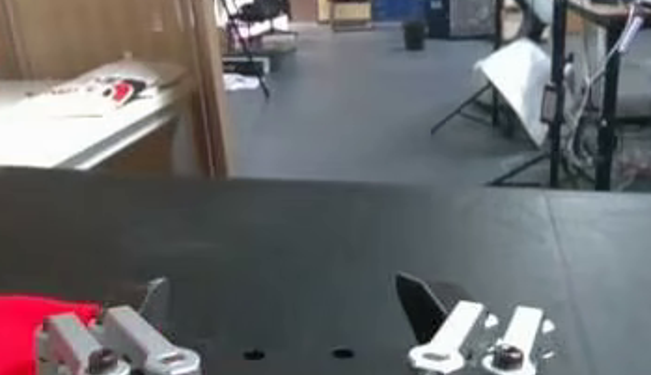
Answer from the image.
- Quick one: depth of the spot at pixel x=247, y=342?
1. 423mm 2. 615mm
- 1.
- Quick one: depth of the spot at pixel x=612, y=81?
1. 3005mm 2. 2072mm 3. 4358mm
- 2.
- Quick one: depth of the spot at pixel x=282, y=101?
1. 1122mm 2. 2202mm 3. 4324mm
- 3.
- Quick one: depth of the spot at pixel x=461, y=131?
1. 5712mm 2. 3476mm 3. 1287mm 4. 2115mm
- 2.
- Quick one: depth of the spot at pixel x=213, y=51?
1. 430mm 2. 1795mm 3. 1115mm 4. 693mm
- 3.
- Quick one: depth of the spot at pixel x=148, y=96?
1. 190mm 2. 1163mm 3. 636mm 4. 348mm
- 2.
